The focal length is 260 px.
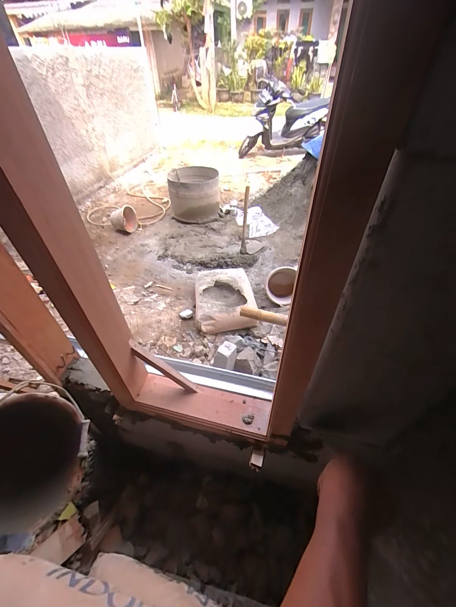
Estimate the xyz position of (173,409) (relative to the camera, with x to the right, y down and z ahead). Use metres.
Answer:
(-0.158, 0.304, 0.758)

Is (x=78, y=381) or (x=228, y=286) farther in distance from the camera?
(x=228, y=286)

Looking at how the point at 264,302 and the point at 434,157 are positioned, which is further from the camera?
the point at 264,302

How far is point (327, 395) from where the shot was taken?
532 mm

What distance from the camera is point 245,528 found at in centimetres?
95.0

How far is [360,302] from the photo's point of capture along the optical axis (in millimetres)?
349

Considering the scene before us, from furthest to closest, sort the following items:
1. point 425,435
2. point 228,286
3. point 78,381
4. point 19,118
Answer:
1. point 228,286
2. point 78,381
3. point 425,435
4. point 19,118

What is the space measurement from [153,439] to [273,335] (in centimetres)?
93.6

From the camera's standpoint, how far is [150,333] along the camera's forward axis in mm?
1736

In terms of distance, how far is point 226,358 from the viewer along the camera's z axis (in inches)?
54.19

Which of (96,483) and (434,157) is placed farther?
(96,483)

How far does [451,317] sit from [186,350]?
146.4 cm

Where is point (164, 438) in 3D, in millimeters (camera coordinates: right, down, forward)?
(-250, 531, 1039)

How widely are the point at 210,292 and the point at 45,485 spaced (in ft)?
4.917

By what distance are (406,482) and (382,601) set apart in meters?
0.234

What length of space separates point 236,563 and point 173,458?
0.432 meters

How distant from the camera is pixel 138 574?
0.593 m

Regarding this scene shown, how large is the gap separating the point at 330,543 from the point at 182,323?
161.6 centimetres

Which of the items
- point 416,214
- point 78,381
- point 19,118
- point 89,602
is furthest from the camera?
point 78,381

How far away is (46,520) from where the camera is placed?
22.46 inches

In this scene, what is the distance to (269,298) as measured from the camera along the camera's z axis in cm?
203.3

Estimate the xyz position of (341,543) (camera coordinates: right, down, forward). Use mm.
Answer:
(114, 242, 266)

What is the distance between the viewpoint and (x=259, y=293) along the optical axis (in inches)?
83.63
